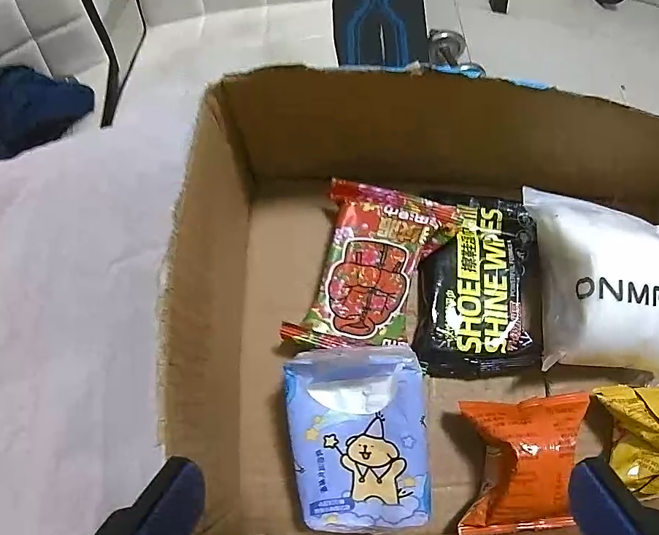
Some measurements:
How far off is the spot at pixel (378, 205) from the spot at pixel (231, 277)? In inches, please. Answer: 3.8 in
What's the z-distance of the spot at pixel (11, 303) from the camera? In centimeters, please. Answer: 29.4 cm
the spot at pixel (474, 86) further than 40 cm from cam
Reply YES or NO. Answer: NO
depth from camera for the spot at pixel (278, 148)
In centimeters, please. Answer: 27.6 cm
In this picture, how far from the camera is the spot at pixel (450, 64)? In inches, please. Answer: 48.4 in
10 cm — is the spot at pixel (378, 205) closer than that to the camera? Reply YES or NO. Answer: NO
